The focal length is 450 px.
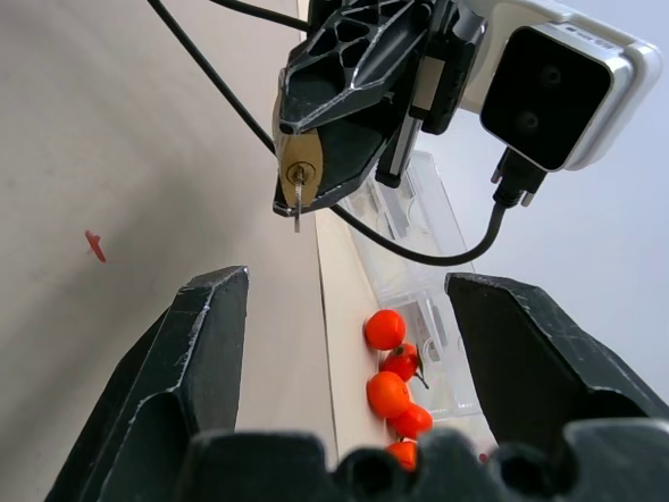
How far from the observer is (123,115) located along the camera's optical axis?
21.3 cm

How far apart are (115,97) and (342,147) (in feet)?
0.438

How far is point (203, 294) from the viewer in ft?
0.250

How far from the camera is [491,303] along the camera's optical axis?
86 millimetres

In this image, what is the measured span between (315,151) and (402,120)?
6.8cm

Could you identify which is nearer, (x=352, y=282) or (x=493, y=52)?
(x=493, y=52)

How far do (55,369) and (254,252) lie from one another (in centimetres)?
15.1

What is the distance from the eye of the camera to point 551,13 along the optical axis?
0.150 meters

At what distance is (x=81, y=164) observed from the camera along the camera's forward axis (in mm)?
179

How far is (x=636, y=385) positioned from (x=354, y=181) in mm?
95

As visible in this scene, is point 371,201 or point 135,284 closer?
point 135,284

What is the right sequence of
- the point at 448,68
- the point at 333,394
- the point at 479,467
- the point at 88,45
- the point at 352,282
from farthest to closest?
the point at 352,282 → the point at 333,394 → the point at 88,45 → the point at 448,68 → the point at 479,467

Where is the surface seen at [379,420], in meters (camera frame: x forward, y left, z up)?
(0.391, -0.040, -0.148)

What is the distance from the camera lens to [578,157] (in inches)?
6.01

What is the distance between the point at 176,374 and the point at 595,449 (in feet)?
0.175

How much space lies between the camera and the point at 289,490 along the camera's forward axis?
4.8 centimetres

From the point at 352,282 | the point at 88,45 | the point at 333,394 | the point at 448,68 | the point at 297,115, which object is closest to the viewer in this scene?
the point at 297,115

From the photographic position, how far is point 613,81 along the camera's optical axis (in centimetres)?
13.4

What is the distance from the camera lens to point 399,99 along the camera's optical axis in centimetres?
15.4

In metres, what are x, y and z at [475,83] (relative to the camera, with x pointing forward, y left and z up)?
(0.169, -0.053, 0.063)

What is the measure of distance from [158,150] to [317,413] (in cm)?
19.0

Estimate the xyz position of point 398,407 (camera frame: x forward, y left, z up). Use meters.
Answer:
(0.379, -0.054, -0.132)

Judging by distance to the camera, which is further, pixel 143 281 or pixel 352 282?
pixel 352 282
